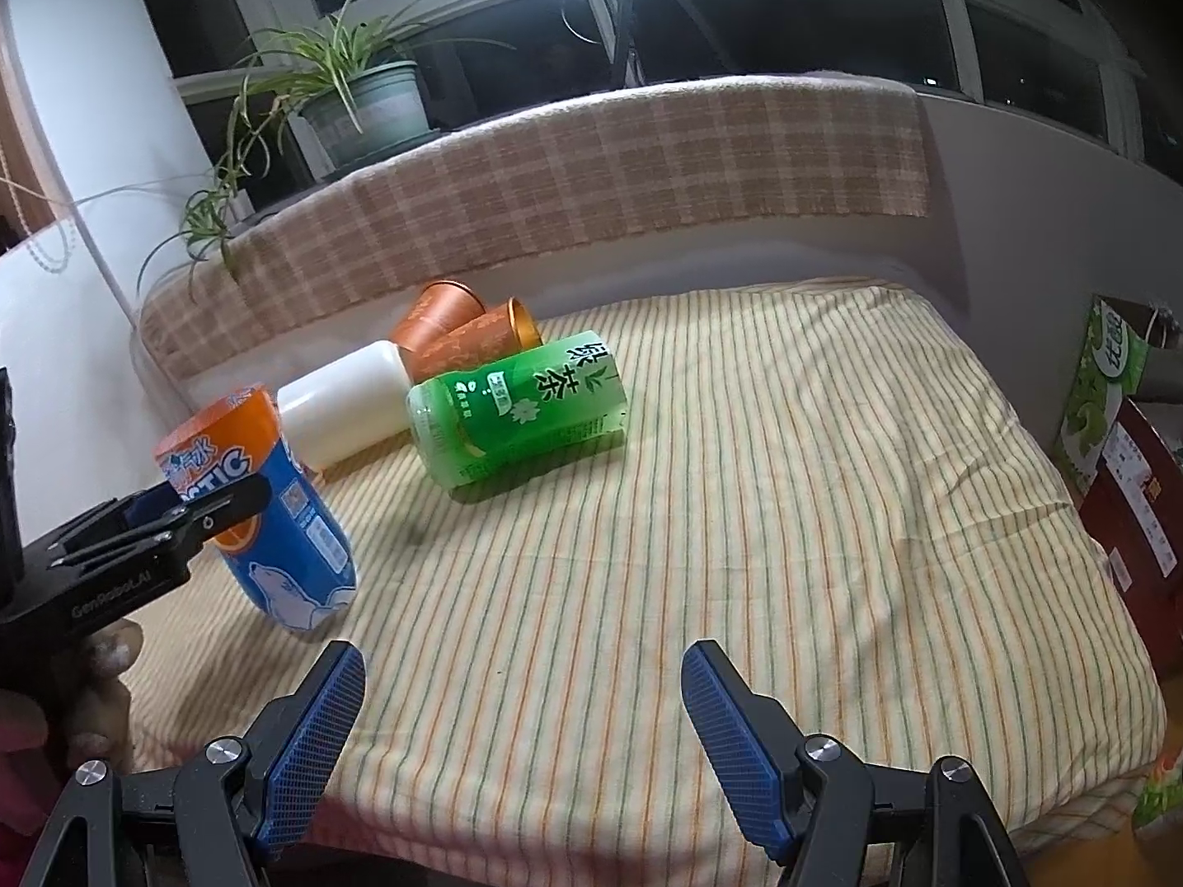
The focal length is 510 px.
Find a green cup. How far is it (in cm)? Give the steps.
Location: (558, 394)
Edge pixels: (416, 441), (619, 375)
Size in the image = √((619 − 416)² + (441 − 375)²) = 213 px
Physical size ≈ 11.5 cm
Distance from the camera = focal length × physical size ÷ size in the image = 510 × 11.5 ÷ 213 = 27.5 cm
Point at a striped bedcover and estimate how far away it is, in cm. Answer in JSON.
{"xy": [823, 495], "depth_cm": 21.6}
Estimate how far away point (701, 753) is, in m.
0.16
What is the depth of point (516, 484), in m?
0.29
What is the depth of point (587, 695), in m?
0.19
